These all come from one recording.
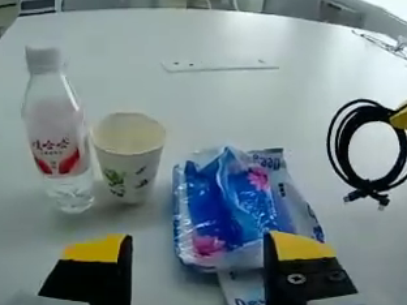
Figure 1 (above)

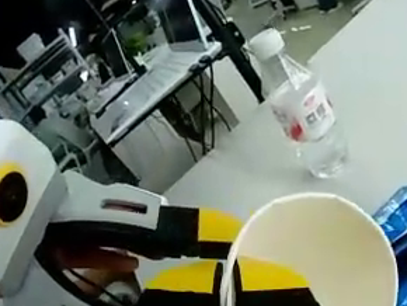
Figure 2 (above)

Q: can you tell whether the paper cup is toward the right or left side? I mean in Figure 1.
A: left
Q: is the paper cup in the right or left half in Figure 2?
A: right
